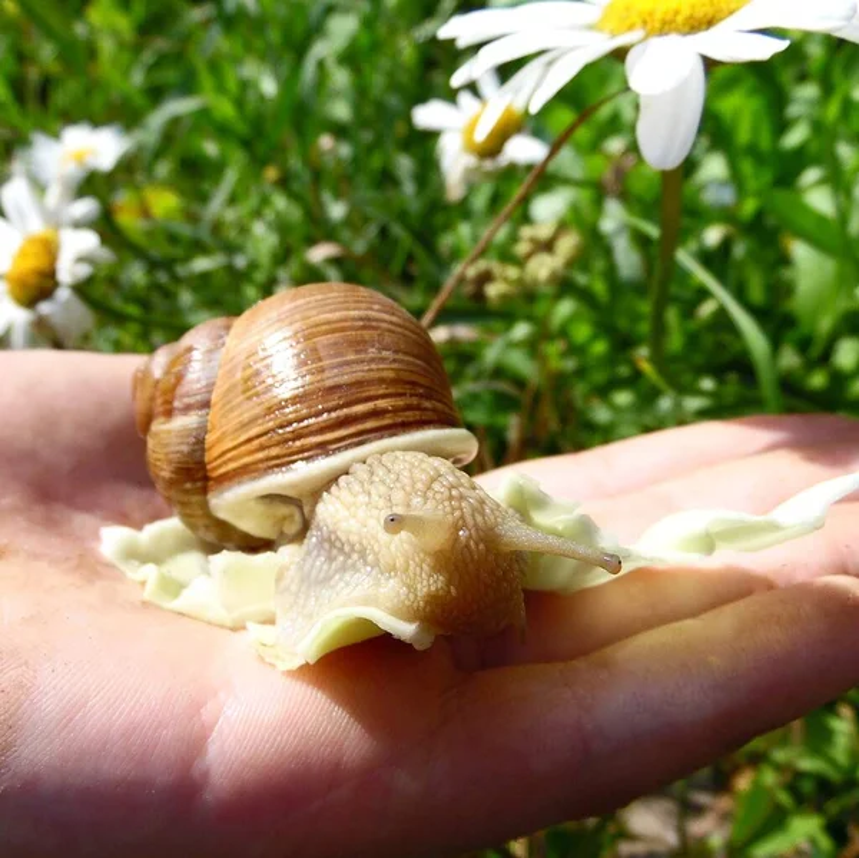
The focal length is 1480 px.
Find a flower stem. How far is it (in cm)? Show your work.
Pixel: (507, 212)
Endpoints: (421, 324), (622, 89)
Apparent span = √((622 - 421)² + (324 - 89)²) = 309 px
Actual span ≈ 4.4 cm
Distance from the camera = focal length × actual span / apparent span = 1480 × 4.4 / 309 = 21.1 cm
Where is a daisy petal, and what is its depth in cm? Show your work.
Pixel: (530, 46)
Endpoints: (474, 58), (602, 33)
Apparent span = √((602 - 474)² + (58 - 33)²) = 130 px
Actual span ≈ 1.7 cm
Distance from the camera = focal length × actual span / apparent span = 1480 × 1.7 / 130 = 19.4 cm
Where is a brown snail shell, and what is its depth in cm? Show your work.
Pixel: (289, 407)
Endpoints: (149, 459), (435, 353)
Apparent span = √((435 - 149)² + (459 - 353)²) = 305 px
Actual span ≈ 4.0 cm
Distance from the camera = focal length × actual span / apparent span = 1480 × 4.0 / 305 = 19.4 cm
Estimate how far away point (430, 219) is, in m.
0.288
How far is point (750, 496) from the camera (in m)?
0.202
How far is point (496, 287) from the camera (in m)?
0.234
